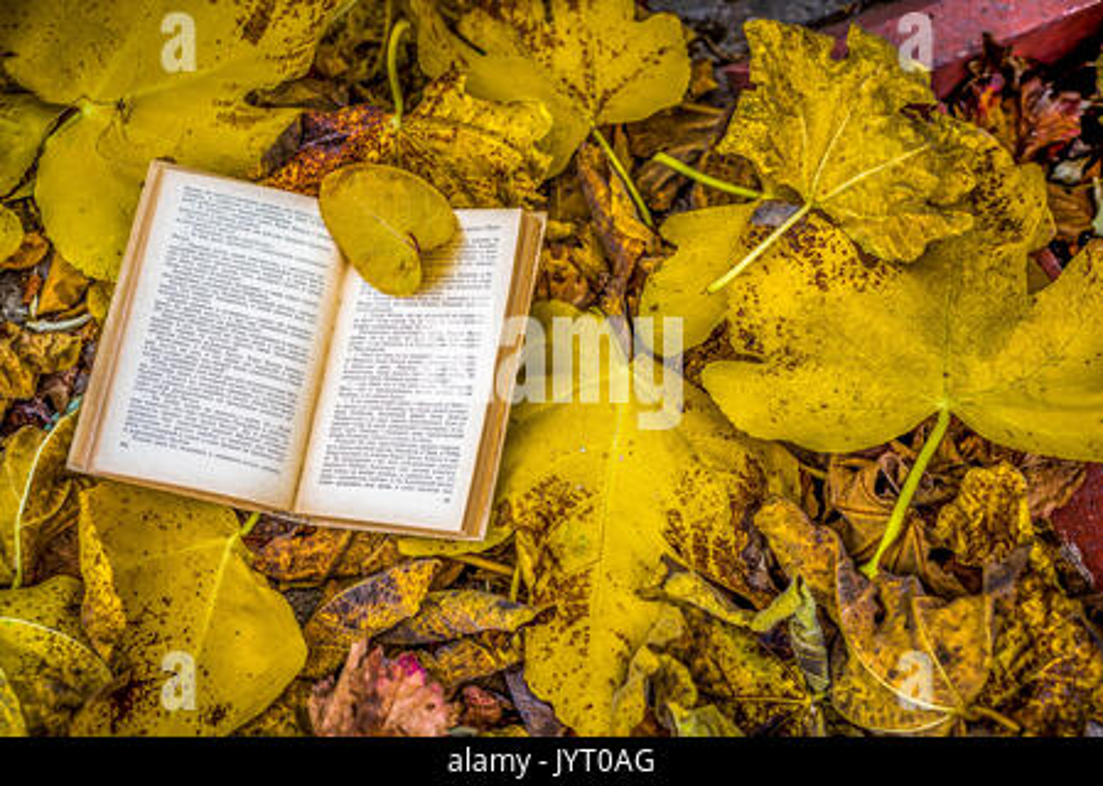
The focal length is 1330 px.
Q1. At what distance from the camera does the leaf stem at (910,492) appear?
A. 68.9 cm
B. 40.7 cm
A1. A

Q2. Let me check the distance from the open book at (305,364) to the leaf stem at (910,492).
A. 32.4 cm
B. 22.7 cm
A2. A

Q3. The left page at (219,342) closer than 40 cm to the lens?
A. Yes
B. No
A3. B

